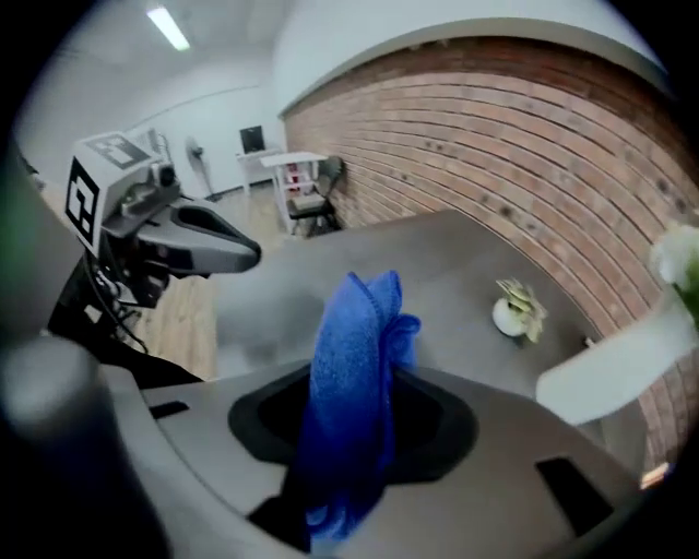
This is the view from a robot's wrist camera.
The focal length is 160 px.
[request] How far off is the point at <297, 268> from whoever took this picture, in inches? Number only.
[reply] 12.1
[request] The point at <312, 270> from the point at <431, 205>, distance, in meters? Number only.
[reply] 0.655
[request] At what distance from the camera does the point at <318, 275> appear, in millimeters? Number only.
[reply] 297
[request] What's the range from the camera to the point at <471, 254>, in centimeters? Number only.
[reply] 36.5
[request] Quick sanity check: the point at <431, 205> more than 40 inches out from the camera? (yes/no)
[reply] no
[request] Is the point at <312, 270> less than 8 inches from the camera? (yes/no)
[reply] no
